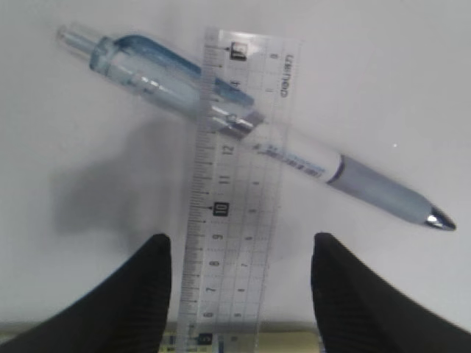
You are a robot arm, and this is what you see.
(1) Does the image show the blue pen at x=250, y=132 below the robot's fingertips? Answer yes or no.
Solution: No.
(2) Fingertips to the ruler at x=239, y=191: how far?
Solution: The fingertips are 23 mm from the ruler at x=239, y=191.
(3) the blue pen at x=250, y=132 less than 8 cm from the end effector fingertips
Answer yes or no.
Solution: Yes
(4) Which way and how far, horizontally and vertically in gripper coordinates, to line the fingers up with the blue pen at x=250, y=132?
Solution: The alignment correction needed for the blue pen at x=250, y=132 in the gripper frame is 2 mm to the right and 40 mm up.
